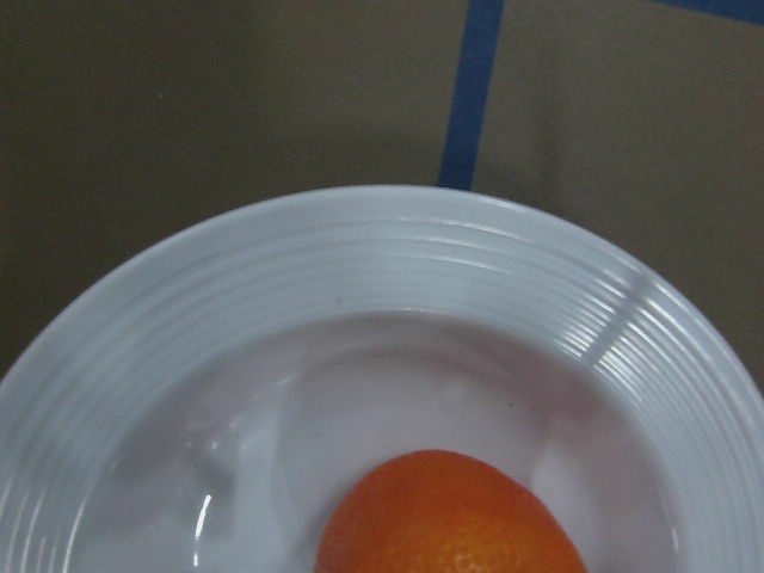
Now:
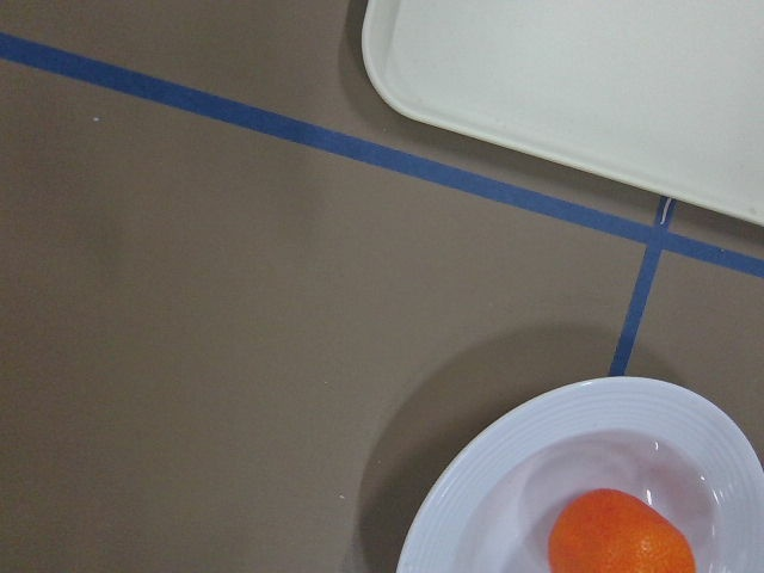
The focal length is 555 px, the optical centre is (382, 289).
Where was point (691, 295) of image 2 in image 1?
[587, 60]
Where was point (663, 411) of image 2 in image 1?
[490, 266]
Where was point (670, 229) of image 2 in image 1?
out of view
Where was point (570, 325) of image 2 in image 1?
[326, 129]
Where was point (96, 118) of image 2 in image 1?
out of view
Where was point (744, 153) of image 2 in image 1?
out of view
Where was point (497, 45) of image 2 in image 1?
out of view
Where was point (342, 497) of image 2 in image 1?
out of view
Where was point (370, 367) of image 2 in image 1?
out of view
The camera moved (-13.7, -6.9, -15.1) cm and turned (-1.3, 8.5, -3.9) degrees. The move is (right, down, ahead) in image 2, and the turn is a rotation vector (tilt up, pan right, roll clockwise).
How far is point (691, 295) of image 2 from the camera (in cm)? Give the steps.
In image 1: (587, 60)
Lens distortion: small
Corrected for the turn = (587, 60) rotated by (1.3, -8.5, 3.9) degrees = (514, 67)
Shift in y = 67 - 295 = -228 px
Pixels from centre = 67 - 289 = -222 px
Depth = (focal length * move down - pixels from centre * move ahead) / shift = (555 * (-6.9) - (-222) * (-15.1)) / (-228) = (-3829.5 - 3352.2) / (-228) = -7181.7 / (-228) = 31.5 cm
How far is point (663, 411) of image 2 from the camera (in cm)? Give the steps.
In image 1: (490, 266)
Lens distortion: small
Corrected for the turn = (490, 266) rotated by (1.3, -8.5, 3.9) degrees = (408, 258)
Shift in x = 408 - 663 = -255 px
Pixels from centre = 408 - 382 = 26 px
Depth = (focal length * move right - pixels from centre * move ahead) / shift = (555 * (-13.7) - 26 * (-15.1)) / (-255) = (-7603.5 - (-392.6)) / (-255) = -7210.9 / (-255) = 28.3 cm
